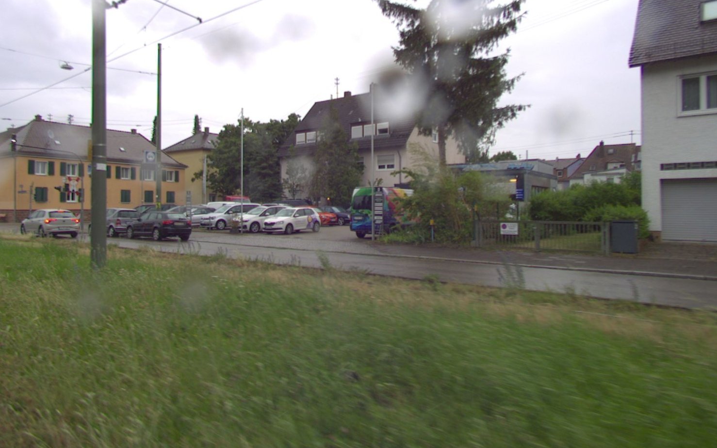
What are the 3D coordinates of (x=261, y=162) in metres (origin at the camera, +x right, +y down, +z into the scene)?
(-9.48, -5.85, 46.63)

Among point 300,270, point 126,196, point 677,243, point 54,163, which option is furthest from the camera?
point 126,196

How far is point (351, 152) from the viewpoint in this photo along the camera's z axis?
44.1m

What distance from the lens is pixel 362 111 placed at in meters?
50.5

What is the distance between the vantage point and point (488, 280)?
10332 millimetres

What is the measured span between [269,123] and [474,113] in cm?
4301

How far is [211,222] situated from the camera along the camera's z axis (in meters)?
29.3

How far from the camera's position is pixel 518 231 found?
17.5 meters

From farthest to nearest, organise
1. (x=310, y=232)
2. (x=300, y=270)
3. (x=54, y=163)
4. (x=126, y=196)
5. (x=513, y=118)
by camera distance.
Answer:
1. (x=126, y=196)
2. (x=54, y=163)
3. (x=310, y=232)
4. (x=513, y=118)
5. (x=300, y=270)

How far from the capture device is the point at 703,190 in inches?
677

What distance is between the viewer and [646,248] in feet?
53.4

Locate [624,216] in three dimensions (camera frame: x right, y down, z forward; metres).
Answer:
(8.49, -0.24, 16.29)

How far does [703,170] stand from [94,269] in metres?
18.3

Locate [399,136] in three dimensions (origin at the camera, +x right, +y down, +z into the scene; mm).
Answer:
(3628, -7612, 43567)

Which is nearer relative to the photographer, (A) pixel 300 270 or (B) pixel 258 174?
(A) pixel 300 270

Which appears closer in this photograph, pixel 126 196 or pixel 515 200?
pixel 515 200

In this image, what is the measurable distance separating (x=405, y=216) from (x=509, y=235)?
169 inches

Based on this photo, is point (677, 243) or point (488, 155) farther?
point (488, 155)

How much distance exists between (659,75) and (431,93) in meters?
7.72

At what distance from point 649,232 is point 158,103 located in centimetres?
2711

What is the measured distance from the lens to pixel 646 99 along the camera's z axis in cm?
1765

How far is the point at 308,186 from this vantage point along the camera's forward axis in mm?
46266

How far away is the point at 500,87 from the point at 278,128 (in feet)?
136
